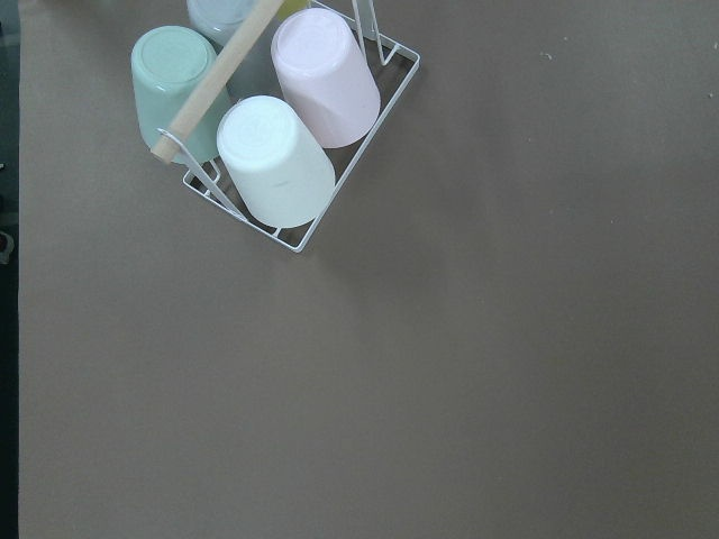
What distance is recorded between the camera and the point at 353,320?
0.481 metres

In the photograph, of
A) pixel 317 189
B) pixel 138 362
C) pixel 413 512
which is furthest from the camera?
pixel 138 362

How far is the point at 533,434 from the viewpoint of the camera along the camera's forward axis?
0.456m

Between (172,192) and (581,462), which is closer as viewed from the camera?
(581,462)

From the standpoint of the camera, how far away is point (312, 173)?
37.7 cm

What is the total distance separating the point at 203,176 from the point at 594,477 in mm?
407

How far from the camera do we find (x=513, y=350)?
47.0 cm

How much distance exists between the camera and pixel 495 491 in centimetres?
44.9

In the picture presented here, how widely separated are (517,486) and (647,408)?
13.4cm

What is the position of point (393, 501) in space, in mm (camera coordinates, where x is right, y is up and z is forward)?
(29, -198, 451)

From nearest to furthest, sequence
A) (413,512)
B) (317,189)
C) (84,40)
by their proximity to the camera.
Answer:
(317,189), (413,512), (84,40)

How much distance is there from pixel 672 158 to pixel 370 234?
0.296 metres

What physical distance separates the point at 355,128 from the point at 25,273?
351 millimetres

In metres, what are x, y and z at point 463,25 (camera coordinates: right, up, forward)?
(0.105, 0.252, 0.531)

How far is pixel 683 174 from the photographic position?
492 mm

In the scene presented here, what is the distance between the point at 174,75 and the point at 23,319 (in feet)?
0.981

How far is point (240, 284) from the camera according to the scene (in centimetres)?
49.2

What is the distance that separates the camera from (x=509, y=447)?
45.5 cm

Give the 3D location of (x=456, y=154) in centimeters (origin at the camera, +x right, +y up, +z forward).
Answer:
(9.4, 11.5, 50.6)

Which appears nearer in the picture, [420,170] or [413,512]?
[413,512]

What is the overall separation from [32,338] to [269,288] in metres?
0.229

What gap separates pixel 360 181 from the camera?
0.506m

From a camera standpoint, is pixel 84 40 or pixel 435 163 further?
pixel 84 40
